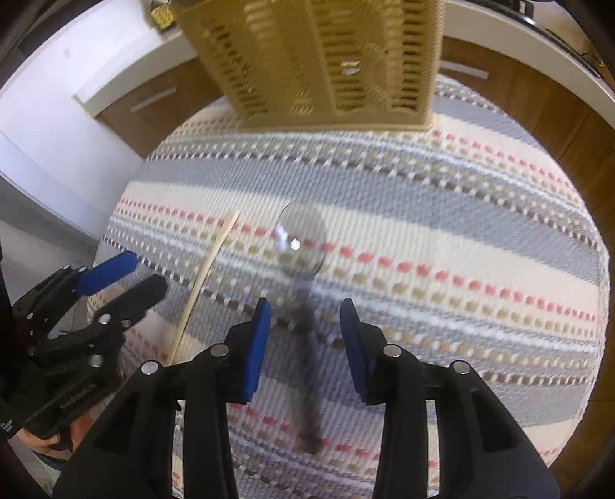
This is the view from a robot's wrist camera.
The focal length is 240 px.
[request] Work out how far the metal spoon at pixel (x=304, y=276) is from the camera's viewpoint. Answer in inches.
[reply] Somewhere near 6.1 in.
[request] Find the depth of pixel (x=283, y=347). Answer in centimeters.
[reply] Looks like 14.2 cm.
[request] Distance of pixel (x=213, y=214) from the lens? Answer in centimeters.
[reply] 19.2 cm or so.
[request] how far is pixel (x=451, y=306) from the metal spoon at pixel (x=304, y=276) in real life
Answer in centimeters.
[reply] About 9.9 cm.
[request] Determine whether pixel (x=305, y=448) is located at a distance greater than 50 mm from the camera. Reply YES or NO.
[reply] YES
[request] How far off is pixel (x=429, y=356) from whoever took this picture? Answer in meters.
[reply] Roughly 0.119 m from the viewpoint.
